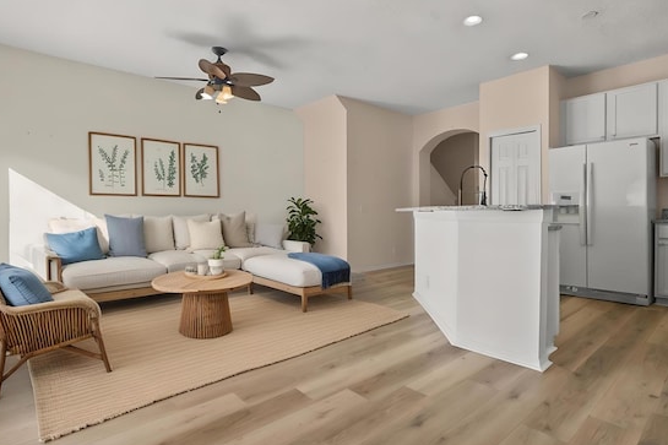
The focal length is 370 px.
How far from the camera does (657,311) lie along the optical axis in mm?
3755

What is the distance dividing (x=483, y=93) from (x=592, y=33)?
1.53 metres

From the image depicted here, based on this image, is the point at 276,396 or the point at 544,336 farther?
the point at 544,336

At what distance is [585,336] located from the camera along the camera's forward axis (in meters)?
3.01

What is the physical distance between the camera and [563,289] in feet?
14.7

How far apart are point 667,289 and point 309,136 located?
5.14 m

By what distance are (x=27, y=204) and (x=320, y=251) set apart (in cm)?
397

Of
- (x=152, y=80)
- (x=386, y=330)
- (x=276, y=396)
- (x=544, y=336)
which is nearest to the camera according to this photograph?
(x=276, y=396)

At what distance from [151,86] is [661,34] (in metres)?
5.86

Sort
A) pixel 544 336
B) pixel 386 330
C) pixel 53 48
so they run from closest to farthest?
pixel 544 336
pixel 386 330
pixel 53 48

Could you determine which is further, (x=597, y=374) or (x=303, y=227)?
(x=303, y=227)

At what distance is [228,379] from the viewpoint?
2.23 m

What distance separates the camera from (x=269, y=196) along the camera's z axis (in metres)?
6.11

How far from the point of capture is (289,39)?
3.78 metres

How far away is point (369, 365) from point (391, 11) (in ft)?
9.66

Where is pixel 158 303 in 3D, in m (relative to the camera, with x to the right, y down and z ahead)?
(-1.95, 0.90, 4.01)

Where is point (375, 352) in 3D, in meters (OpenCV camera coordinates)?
(0.30, 0.94, 2.66)

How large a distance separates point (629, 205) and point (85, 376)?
513 cm

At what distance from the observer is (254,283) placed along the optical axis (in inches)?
187

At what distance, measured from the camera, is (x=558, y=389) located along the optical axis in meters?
2.13

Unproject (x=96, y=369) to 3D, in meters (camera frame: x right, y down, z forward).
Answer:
(-1.54, 0.95, 2.32)

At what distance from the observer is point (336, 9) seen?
3.18 meters

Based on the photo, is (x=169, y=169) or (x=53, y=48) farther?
(x=169, y=169)
